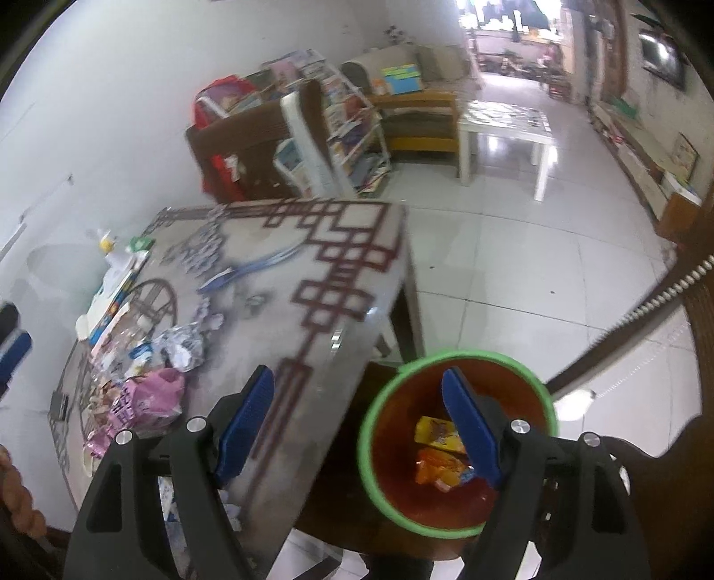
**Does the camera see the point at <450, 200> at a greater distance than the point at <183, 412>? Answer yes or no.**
Yes

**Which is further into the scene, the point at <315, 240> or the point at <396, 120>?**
point at <396, 120>

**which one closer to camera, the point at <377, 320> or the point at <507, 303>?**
point at <377, 320>

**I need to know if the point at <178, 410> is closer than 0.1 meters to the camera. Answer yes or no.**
No

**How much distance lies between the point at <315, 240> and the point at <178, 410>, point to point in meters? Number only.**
0.312

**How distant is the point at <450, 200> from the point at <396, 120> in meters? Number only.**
0.662

